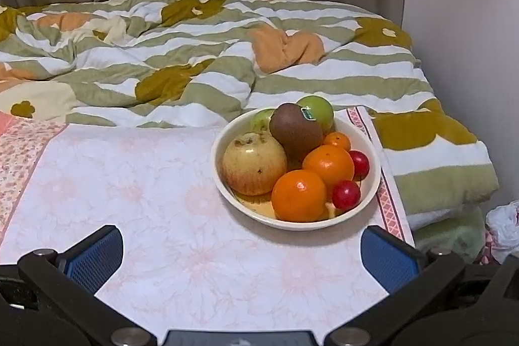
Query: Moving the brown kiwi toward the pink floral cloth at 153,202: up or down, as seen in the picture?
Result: down
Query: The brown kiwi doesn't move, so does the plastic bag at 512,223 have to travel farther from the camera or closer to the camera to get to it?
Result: closer
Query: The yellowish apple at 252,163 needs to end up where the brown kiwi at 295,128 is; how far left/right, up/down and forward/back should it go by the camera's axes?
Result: right: 4.9 centimeters, up: 3.7 centimeters, forward: 1.9 centimeters
